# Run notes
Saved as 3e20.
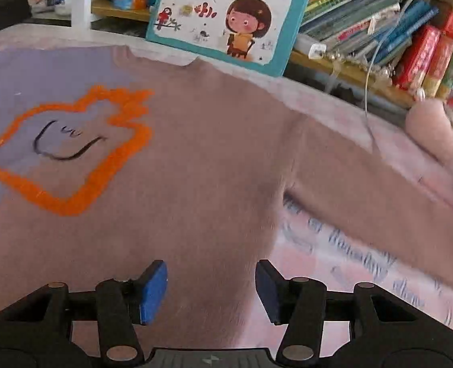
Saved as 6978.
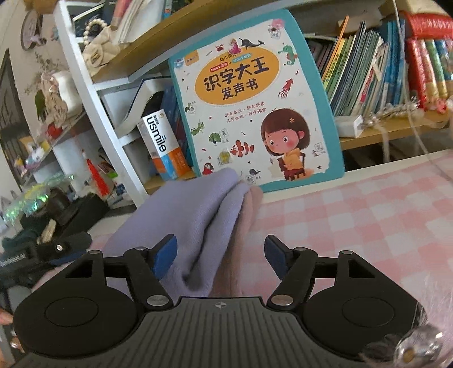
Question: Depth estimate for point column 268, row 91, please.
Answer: 28.5 cm.

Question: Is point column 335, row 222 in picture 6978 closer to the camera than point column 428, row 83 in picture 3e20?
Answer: Yes.

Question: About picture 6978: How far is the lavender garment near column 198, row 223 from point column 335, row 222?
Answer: 14.5 cm.

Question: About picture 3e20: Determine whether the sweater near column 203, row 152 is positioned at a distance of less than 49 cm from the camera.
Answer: Yes.

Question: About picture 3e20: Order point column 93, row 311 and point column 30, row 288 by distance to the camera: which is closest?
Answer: Point column 93, row 311.

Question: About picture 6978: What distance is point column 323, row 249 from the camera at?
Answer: 17.9 cm.

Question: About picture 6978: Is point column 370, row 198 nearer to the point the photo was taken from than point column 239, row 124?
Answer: Yes.

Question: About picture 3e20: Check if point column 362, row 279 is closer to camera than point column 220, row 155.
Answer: Yes.

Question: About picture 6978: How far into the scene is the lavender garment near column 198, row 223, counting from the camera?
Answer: 20.3 cm.

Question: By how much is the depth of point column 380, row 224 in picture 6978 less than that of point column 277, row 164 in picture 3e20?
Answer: 9.8 cm.

